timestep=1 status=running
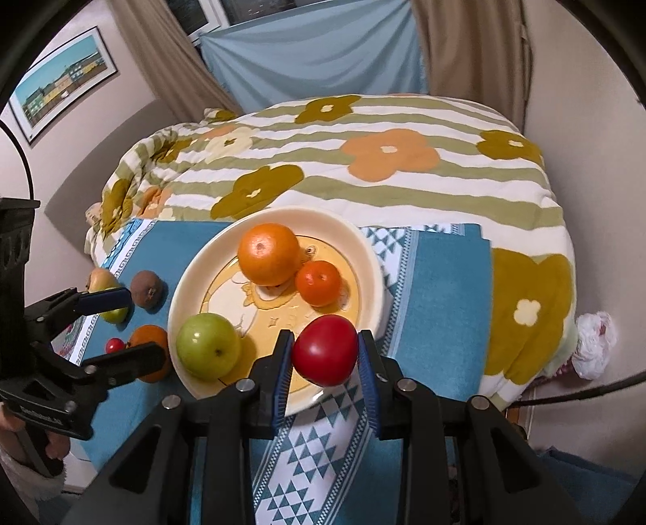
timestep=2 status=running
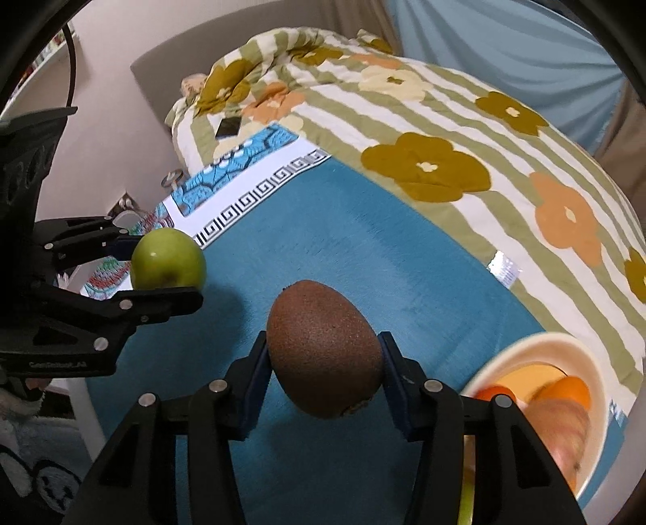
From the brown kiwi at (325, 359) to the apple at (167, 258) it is 10.5 centimetres.
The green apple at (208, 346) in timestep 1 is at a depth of 15.9 centimetres.
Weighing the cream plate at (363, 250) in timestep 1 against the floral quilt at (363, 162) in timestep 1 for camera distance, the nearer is the cream plate.
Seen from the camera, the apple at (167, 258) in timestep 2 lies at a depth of 12.3 centimetres.
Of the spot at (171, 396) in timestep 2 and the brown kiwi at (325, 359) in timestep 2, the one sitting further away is the spot at (171, 396) in timestep 2.
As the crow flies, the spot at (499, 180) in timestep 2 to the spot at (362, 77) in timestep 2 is 62.2 centimetres.
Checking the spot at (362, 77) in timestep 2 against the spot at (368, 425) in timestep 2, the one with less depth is the spot at (368, 425) in timestep 2.
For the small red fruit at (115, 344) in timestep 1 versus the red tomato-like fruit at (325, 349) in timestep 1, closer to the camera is the red tomato-like fruit.
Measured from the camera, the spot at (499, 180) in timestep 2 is 43.3 centimetres away.
